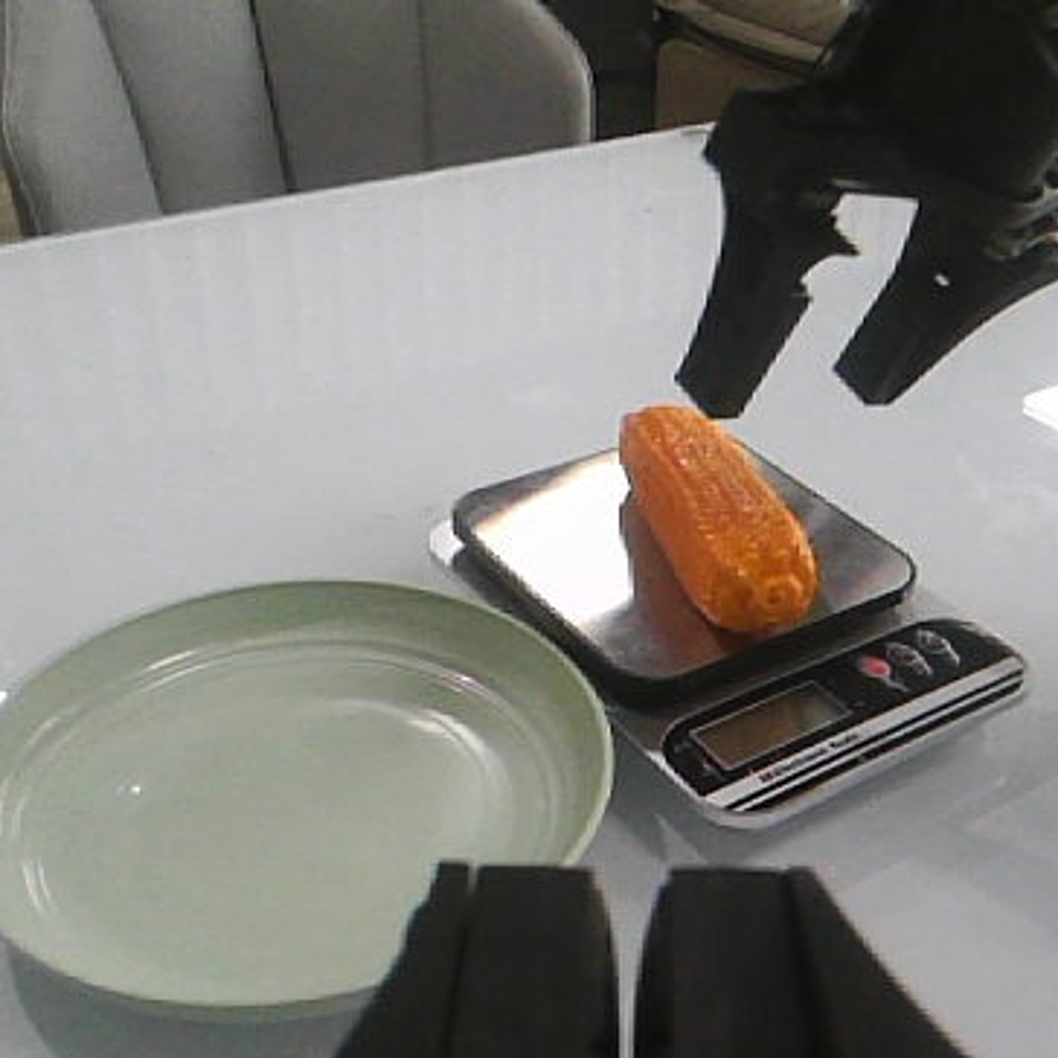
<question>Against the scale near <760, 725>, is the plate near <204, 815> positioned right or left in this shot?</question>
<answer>Left</answer>
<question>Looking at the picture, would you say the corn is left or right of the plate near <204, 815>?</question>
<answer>Right</answer>
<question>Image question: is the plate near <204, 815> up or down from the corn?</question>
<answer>Down</answer>
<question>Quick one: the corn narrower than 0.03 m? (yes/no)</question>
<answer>No</answer>
